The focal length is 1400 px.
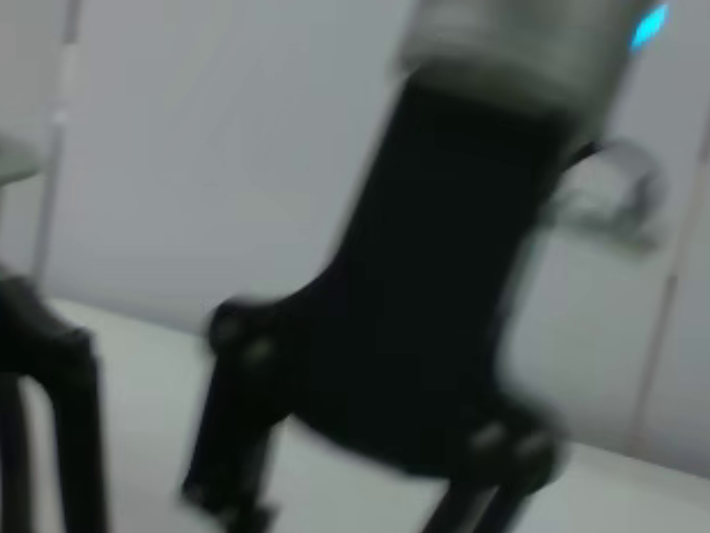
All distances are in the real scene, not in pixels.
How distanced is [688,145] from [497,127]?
0.516m

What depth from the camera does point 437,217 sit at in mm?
327

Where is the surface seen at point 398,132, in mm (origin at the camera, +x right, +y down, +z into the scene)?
(10, -31, 327)

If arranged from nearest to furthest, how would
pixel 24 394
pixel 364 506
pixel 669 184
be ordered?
pixel 24 394, pixel 364 506, pixel 669 184

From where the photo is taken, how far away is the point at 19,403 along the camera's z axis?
479mm

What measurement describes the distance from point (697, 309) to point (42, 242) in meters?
0.405

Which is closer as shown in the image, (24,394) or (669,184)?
(24,394)

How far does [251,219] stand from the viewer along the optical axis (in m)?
0.866

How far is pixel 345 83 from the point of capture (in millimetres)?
841

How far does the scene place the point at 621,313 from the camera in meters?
0.833

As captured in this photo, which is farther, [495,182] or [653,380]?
[653,380]

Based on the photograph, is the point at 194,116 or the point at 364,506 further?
the point at 194,116

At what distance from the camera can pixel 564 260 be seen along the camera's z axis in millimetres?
835

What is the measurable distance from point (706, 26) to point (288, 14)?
0.788ft

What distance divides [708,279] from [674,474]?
0.114m

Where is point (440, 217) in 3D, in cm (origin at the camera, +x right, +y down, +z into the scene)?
(2.0, -1.2, 32.7)

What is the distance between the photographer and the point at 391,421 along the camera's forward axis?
0.340 m

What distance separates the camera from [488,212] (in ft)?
1.067

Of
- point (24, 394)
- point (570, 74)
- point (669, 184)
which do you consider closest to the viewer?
point (570, 74)

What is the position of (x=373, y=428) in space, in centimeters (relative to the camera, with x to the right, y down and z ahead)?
(0.4, 4.0, 34.1)

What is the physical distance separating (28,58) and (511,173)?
560 millimetres

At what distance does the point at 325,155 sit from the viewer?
2.791ft

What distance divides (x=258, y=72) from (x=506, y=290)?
54.1cm
